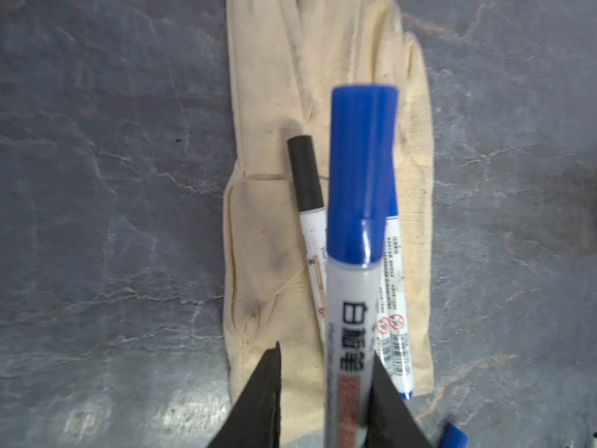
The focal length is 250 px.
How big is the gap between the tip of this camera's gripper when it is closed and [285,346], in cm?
4.2

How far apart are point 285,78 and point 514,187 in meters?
0.23

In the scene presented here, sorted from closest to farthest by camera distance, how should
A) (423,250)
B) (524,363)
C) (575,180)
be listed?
(423,250) < (524,363) < (575,180)

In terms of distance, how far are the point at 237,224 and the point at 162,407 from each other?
0.09 metres

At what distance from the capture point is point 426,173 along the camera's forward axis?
162 millimetres

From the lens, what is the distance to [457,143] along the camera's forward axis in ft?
0.62

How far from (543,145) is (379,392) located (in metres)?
0.30

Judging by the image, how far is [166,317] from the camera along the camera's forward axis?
121 millimetres

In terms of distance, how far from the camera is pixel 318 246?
0.13 m

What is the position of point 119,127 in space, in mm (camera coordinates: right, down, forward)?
(-78, -39, 115)

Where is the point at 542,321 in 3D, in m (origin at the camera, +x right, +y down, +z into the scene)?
(0.240, 0.089, 0.232)

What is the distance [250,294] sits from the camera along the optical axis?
124 millimetres

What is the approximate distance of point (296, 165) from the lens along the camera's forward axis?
12.3 cm

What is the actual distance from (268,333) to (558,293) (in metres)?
0.31

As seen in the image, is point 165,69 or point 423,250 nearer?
point 165,69

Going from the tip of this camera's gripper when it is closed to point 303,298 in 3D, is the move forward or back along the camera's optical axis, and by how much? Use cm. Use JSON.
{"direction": "forward", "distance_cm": 4.2}

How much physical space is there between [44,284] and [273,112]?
0.386 feet

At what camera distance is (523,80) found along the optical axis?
222 millimetres

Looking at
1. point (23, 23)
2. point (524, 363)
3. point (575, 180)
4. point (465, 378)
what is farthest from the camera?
point (575, 180)

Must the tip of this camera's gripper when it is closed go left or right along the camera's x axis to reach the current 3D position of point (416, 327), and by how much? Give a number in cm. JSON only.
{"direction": "right", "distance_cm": 7.6}

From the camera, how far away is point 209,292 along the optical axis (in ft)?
0.42

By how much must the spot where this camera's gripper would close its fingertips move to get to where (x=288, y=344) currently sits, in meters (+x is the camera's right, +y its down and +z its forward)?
(-0.011, 0.009, 0.039)

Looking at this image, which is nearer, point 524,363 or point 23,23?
point 23,23

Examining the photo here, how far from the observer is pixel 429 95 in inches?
7.06

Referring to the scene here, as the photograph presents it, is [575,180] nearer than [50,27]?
No

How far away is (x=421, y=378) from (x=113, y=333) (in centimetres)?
17.7

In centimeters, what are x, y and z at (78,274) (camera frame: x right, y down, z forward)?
(-9.0, 1.9, 11.0)
